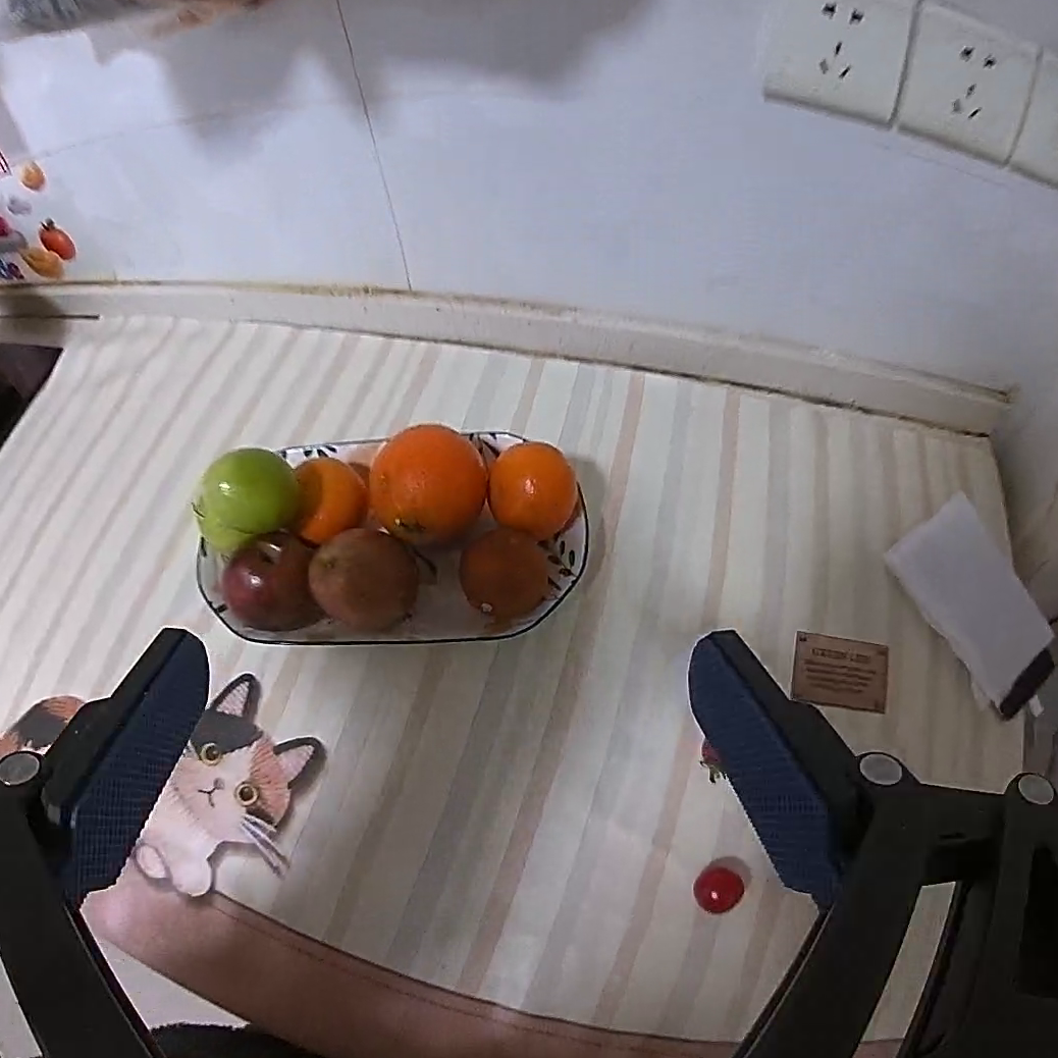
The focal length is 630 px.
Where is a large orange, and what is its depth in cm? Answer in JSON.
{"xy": [430, 479], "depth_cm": 38.5}
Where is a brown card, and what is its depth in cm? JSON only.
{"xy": [838, 672], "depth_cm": 34.2}
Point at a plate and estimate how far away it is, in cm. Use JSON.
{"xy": [441, 617], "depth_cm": 39.9}
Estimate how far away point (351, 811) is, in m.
0.344
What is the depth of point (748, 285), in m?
0.420
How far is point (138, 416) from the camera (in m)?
0.571
